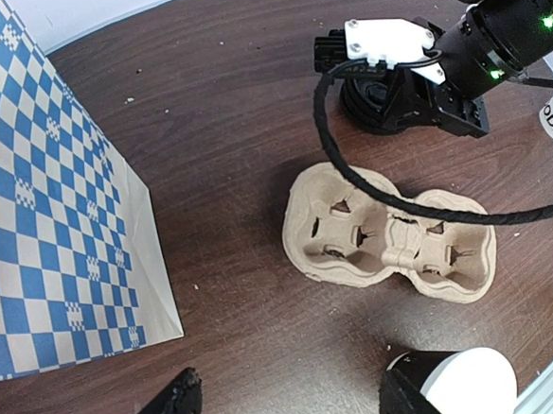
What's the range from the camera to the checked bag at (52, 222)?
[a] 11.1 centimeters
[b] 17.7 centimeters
[a]
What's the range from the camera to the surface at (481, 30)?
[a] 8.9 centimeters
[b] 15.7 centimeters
[b]
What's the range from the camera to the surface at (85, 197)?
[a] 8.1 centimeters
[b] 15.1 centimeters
[b]
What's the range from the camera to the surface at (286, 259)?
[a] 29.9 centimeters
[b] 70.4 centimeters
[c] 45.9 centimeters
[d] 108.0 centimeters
[a]
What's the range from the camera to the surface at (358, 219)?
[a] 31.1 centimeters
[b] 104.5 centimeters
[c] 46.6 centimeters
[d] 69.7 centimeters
[a]
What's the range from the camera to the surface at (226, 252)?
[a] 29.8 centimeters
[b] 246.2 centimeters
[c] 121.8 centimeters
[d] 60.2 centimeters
[a]
